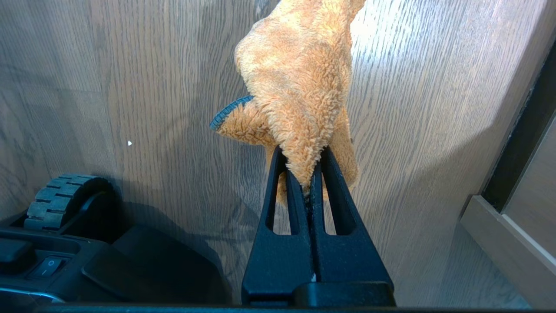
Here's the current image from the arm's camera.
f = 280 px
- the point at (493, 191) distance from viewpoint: 44cm
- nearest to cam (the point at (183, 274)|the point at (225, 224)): the point at (183, 274)
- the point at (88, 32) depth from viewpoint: 40cm
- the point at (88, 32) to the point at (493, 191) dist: 67cm
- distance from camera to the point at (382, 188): 48cm
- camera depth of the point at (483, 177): 46cm
